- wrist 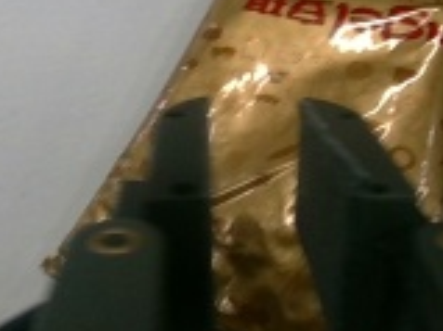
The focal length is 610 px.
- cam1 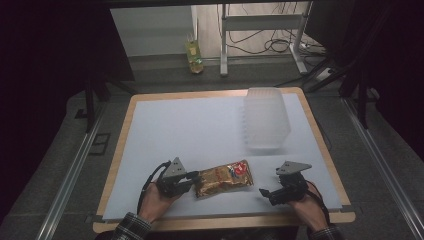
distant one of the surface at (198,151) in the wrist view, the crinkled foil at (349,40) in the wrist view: The crinkled foil at (349,40) in the wrist view
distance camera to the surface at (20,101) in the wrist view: 177 millimetres
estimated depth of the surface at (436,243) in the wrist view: 75 millimetres
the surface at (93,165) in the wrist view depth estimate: 166 millimetres
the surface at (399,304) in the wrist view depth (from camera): 81 millimetres
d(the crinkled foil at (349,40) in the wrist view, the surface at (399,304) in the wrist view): 83 millimetres
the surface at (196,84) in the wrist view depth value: 149 millimetres
